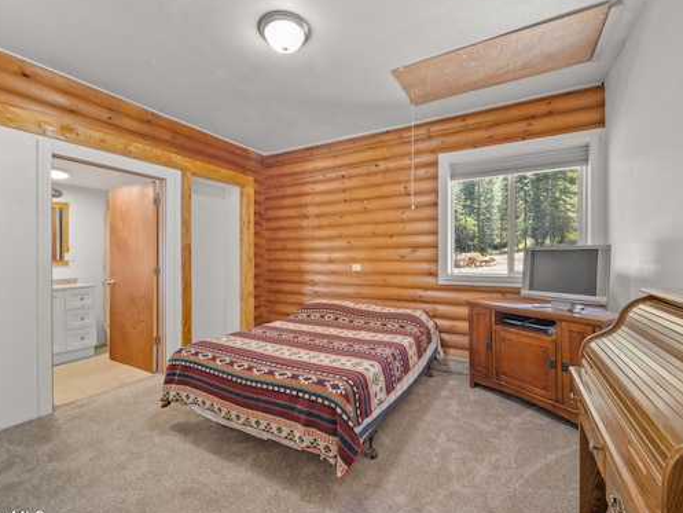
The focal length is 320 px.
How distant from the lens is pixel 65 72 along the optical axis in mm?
2543

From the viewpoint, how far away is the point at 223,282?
447 cm

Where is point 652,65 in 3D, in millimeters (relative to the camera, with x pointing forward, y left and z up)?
(1777, -1716, 1058)

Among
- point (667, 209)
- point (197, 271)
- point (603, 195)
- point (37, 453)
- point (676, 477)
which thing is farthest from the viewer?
point (197, 271)

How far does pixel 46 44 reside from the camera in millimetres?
2224

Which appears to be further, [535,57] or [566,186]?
[566,186]

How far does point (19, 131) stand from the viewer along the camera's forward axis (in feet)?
7.76

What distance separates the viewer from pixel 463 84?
2782 mm

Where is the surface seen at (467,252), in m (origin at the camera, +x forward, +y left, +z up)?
(3.47, -1.35, 0.05)

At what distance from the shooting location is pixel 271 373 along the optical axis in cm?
203

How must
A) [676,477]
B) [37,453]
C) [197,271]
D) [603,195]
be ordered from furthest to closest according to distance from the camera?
[197,271] > [603,195] > [37,453] > [676,477]

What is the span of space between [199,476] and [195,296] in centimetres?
263

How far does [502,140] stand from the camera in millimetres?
3175

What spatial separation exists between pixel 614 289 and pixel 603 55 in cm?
175

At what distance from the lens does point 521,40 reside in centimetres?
220

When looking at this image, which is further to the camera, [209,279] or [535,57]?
[209,279]

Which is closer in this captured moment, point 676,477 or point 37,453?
point 676,477

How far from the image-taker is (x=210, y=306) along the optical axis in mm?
4369

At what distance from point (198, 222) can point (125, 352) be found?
1.73 m

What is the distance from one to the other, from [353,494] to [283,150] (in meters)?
3.97

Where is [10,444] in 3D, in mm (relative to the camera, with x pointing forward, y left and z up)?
(2129, 2150, -1219)

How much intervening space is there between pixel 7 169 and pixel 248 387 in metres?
2.32

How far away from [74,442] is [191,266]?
6.50 ft
